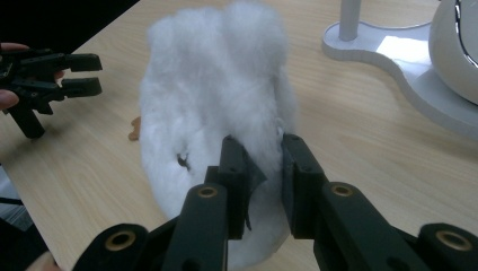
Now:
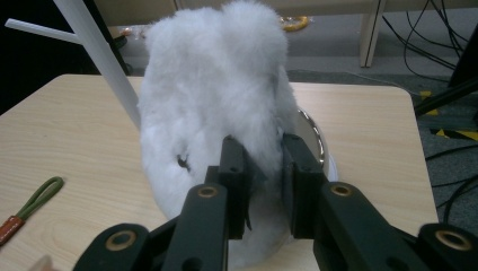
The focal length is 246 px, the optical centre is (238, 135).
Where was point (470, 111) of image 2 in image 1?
out of view
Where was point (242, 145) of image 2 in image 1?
moved
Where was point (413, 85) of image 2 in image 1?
out of view
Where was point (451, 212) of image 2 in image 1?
out of view
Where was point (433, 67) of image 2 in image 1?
out of view
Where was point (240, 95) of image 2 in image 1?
moved
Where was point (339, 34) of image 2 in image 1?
out of view
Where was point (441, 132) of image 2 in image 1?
out of view
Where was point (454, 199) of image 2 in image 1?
out of view
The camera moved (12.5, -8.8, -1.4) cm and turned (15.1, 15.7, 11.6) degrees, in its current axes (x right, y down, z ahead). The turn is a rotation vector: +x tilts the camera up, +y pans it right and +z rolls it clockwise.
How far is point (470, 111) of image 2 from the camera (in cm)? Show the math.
In image 1: out of view, so can't triangulate
Depth by eye ~ 111.0 cm
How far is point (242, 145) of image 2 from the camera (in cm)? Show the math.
In image 1: it moved, so can't triangulate
Depth by eye ~ 8.9 cm
